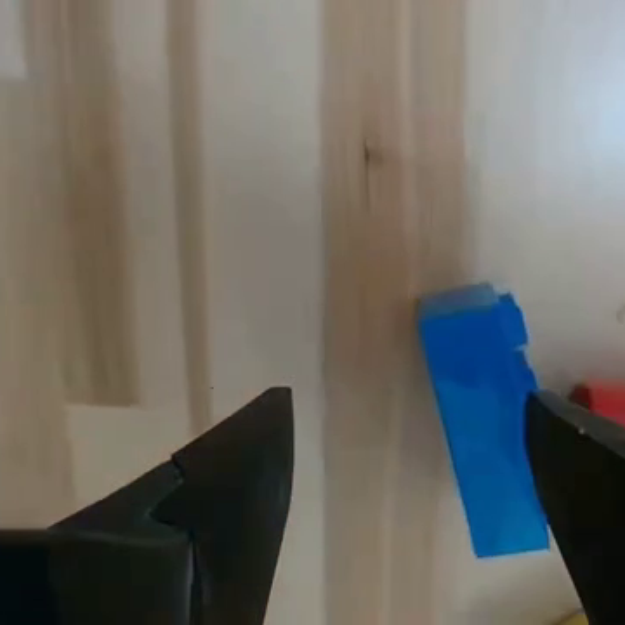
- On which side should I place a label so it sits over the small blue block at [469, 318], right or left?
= right
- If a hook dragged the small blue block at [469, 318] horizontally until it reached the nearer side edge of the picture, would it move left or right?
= right
